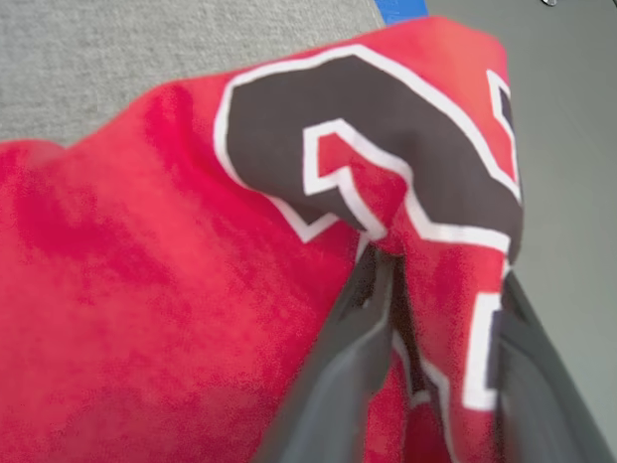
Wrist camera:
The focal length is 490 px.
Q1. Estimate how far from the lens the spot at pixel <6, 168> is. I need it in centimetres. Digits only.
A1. 14.1

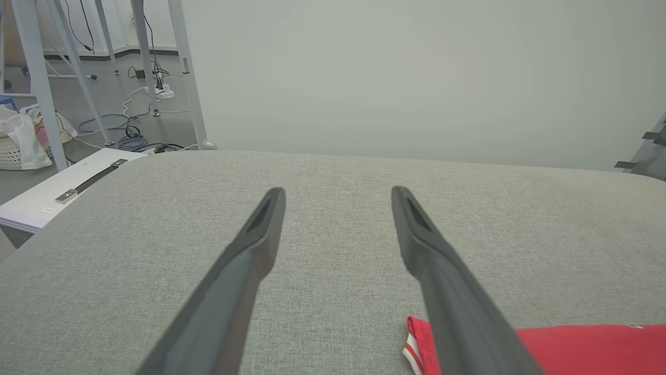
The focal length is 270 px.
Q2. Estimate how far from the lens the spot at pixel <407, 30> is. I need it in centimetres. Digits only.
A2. 54.6

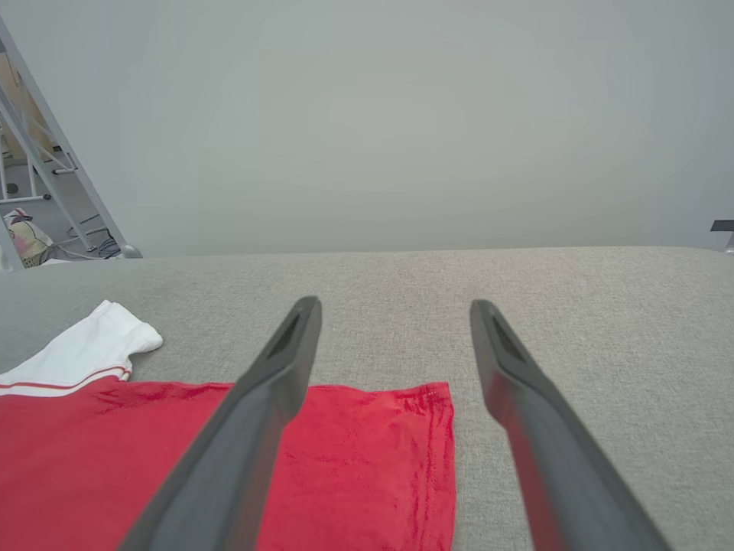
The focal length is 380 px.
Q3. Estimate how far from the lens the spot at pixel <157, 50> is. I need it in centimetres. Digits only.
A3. 57.9

